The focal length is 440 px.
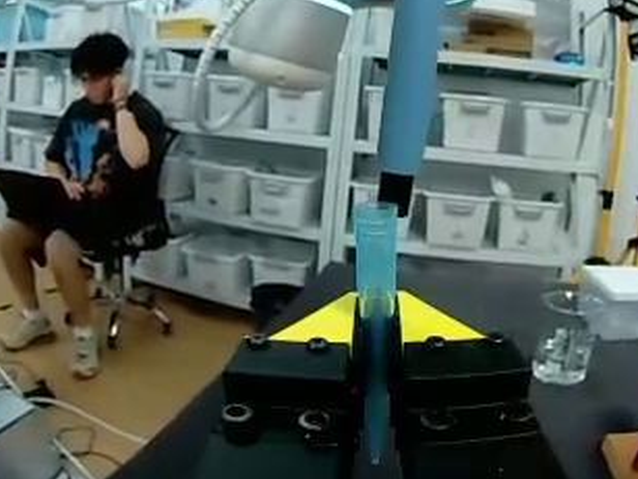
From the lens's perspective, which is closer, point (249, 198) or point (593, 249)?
point (593, 249)

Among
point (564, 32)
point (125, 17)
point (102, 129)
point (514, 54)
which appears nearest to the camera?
point (102, 129)

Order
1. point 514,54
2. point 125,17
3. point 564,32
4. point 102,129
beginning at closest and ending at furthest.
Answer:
point 102,129, point 514,54, point 564,32, point 125,17

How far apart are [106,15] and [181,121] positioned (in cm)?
86.4

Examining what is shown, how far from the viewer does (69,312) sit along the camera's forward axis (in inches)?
58.12

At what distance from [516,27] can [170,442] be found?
2143mm

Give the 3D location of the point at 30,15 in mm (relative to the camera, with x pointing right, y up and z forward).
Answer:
(-2269, 1477, 2456)

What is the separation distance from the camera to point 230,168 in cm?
199.2

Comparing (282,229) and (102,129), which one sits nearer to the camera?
(102,129)

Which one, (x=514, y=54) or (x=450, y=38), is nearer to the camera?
(x=514, y=54)

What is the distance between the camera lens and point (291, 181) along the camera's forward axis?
190.6cm

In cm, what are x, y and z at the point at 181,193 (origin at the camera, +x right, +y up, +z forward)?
(-71.6, 21.0, 218.9)

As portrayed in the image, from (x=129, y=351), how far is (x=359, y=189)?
123.1 cm

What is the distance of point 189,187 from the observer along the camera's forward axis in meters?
2.181

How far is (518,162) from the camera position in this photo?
167.4cm

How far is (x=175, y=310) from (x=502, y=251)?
161.3 centimetres

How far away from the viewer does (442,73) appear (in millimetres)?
2032

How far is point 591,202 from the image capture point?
6.375 feet

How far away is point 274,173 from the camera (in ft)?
6.831

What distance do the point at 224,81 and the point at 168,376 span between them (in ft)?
4.378

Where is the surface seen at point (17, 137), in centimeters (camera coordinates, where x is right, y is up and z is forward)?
(-215.8, 55.3, 250.5)

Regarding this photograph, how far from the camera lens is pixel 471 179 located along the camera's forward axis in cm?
202.4

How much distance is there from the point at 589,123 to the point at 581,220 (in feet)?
1.750
